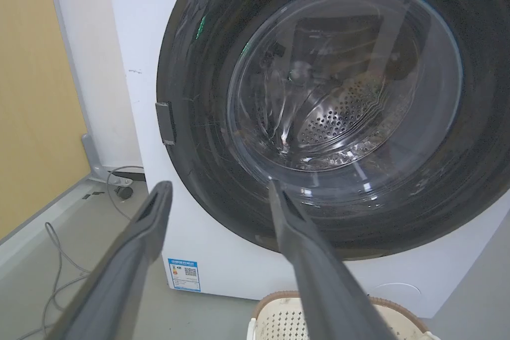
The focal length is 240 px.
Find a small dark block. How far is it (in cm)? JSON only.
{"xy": [165, 123], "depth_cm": 34.5}
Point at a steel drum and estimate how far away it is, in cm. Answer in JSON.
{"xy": [343, 115], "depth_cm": 38.0}
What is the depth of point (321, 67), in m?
0.347
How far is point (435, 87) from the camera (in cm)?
31.5
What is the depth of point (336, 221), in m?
0.395
